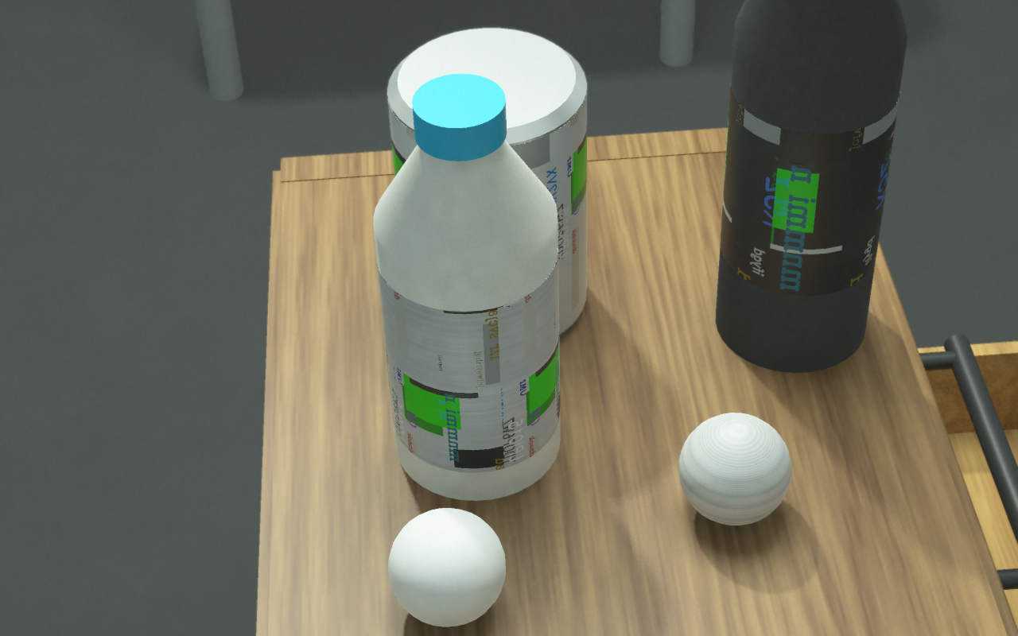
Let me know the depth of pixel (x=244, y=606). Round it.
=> 110 centimetres
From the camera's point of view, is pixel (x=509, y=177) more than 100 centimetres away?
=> no
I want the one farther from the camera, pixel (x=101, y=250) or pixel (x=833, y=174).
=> pixel (x=101, y=250)
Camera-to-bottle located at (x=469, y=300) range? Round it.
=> 59 centimetres
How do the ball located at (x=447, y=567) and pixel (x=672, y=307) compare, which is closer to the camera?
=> the ball located at (x=447, y=567)
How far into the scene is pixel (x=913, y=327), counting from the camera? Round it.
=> 127 centimetres
